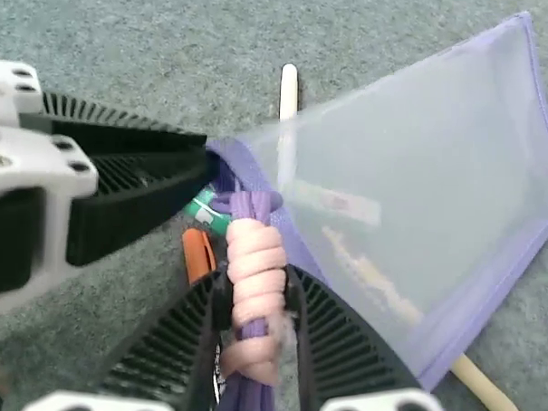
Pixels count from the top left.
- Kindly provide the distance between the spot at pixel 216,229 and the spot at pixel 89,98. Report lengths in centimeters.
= 15.3
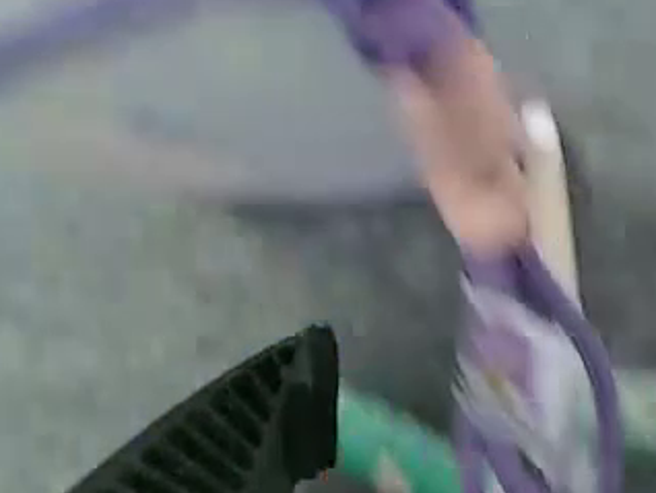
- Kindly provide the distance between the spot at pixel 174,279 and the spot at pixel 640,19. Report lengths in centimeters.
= 19.8
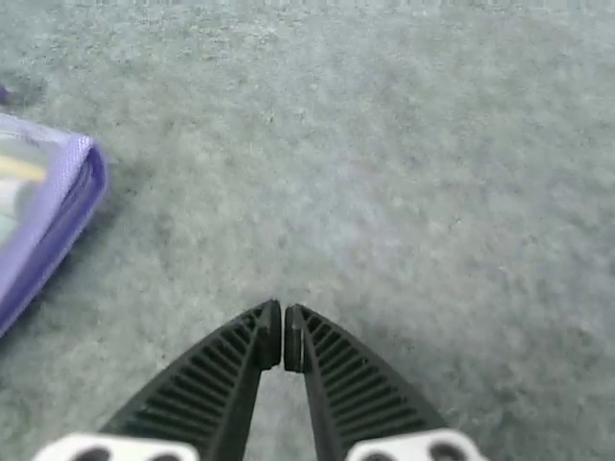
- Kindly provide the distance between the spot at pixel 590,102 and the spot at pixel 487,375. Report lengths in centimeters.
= 18.3
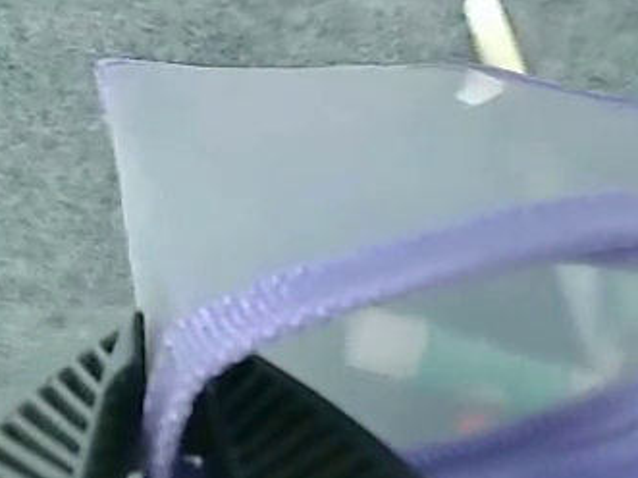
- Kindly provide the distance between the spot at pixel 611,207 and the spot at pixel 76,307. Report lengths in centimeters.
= 20.6
